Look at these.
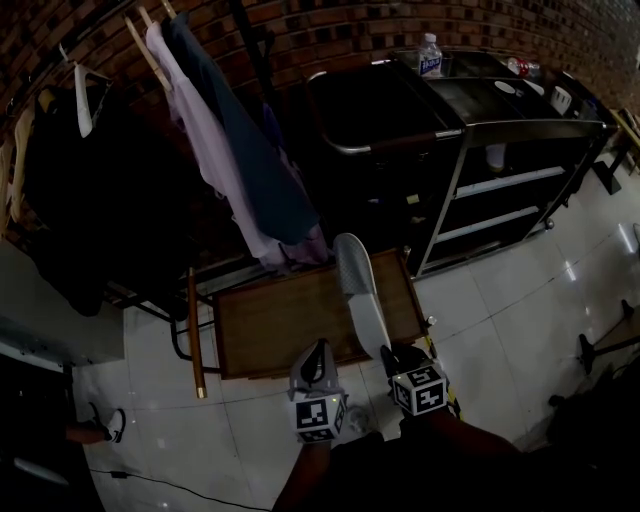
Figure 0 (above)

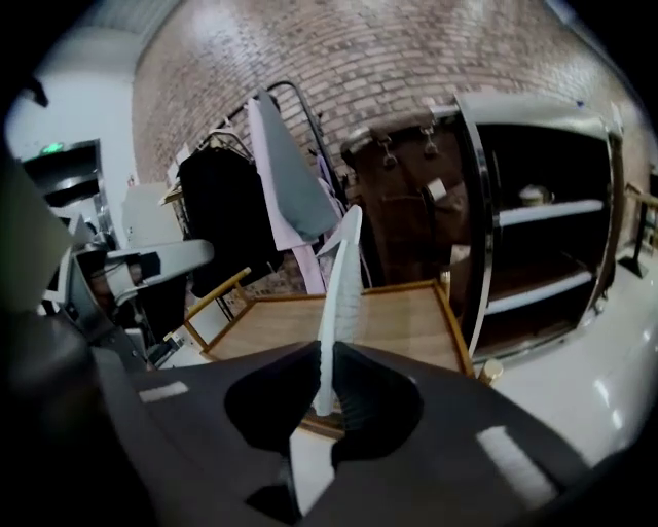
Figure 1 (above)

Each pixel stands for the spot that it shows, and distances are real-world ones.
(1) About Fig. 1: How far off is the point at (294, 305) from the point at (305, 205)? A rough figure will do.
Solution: 0.30 meters.
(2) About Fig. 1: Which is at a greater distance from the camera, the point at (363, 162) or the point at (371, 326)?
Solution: The point at (363, 162).
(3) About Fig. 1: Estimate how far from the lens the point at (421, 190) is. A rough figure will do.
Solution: 0.32 meters.
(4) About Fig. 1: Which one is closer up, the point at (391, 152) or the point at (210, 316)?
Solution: The point at (391, 152).
